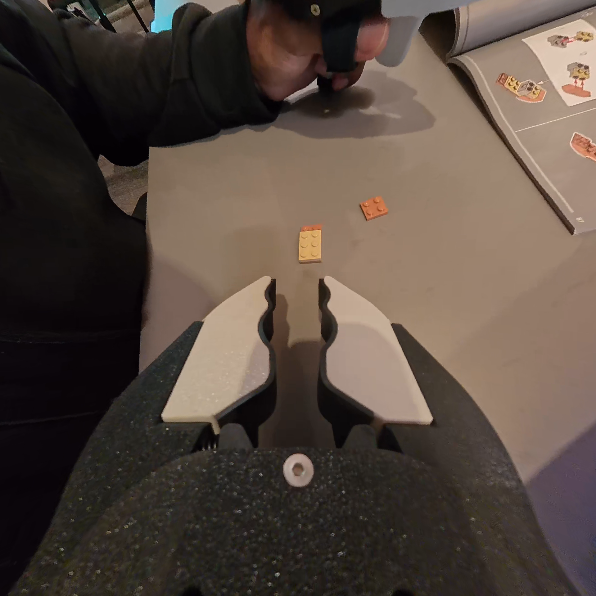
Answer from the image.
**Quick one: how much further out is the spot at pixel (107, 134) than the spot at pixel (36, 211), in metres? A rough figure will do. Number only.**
0.12

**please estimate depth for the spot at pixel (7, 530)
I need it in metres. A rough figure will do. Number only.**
0.12

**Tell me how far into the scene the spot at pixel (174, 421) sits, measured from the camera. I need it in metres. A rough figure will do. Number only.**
0.06

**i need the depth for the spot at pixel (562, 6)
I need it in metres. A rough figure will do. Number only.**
0.20

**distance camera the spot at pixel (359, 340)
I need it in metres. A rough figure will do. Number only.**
0.09

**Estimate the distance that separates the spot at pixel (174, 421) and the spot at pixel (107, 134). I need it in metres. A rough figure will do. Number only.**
0.35

